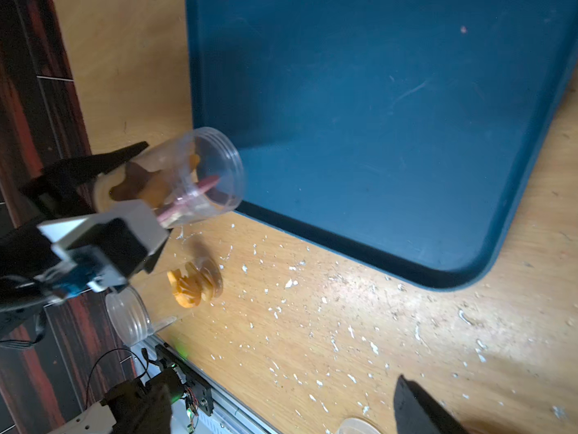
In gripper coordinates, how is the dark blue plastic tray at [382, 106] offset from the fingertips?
7.0 centimeters right, 8.1 centimeters up, 15.0 centimeters forward

